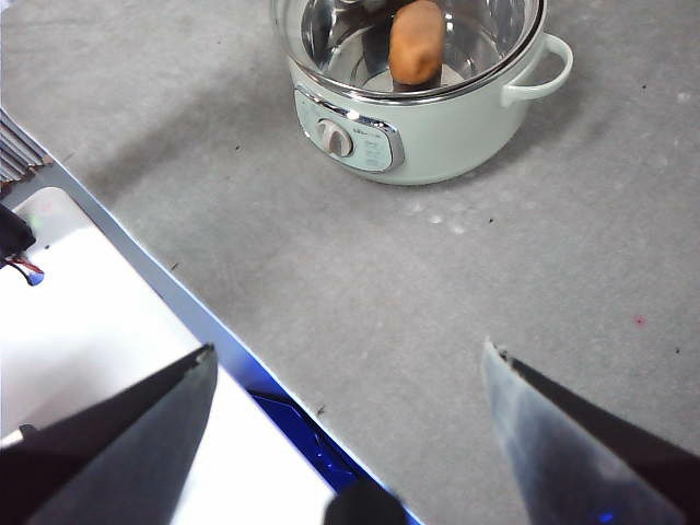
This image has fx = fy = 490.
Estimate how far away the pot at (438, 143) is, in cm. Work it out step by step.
Real span ≈ 23.0 cm
Opposite edges: (293, 92), (553, 92)
Apparent span = 553 - 293 = 260 px
Depth = focal length · real span / apparent span = 490 · 23.0 / 260 = 43.3 cm
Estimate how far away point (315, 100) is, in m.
0.441
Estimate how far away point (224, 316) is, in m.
0.483
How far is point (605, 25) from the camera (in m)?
0.581
